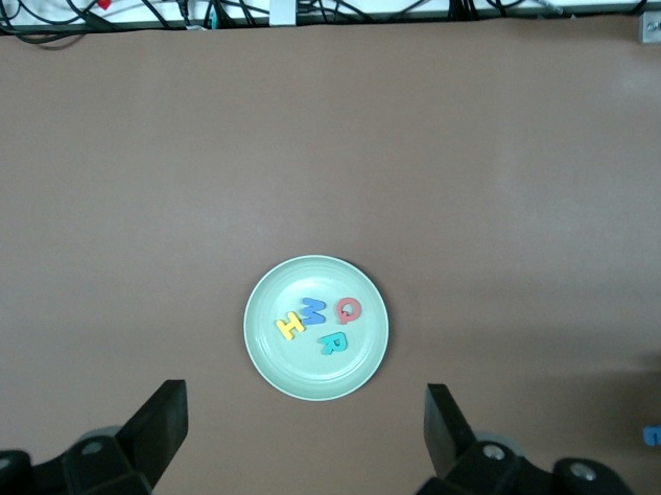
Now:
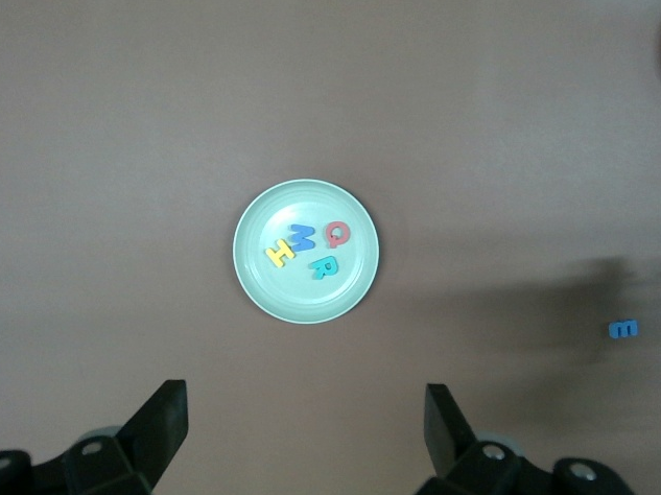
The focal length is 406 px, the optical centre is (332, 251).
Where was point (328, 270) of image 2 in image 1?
[337, 347]
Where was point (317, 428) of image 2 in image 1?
out of view
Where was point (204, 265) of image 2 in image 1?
[216, 332]
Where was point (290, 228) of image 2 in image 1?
[302, 301]
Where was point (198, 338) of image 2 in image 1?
[205, 405]
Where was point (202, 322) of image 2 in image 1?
[209, 388]
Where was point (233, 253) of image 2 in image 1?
[244, 322]
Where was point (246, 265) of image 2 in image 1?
[256, 335]
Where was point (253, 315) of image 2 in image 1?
[259, 386]
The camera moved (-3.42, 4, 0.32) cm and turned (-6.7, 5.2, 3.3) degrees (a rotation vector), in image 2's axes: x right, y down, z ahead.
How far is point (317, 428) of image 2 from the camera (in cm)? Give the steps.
Match in image 1: out of view, so can't triangulate
Depth by eye ≈ 60.9 cm
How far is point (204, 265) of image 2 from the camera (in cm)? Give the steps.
Match in image 1: (216, 332)
Lens distortion: small
Corrected for the turn = (216, 332) rotated by (6.7, -5.2, -3.3) degrees = (181, 293)
Shift in y = 293 - 265 = 28 px
Pixels from centre = 293 - 251 = 42 px
Depth = (focal length * move down - pixels from centre * move ahead) / shift = (406 * 4 - 42 * 0.32) / 28 = (1624 - 13.44) / 28 = 1610.56 / 28 = 57.5 cm
